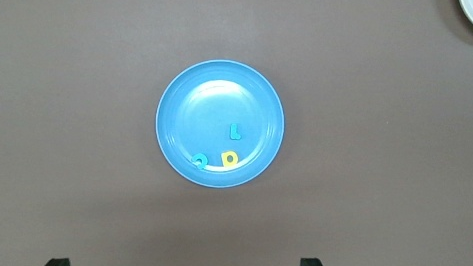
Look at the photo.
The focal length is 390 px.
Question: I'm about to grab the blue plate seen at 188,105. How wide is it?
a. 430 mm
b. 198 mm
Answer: b. 198 mm

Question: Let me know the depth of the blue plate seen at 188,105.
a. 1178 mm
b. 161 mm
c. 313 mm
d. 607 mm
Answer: d. 607 mm

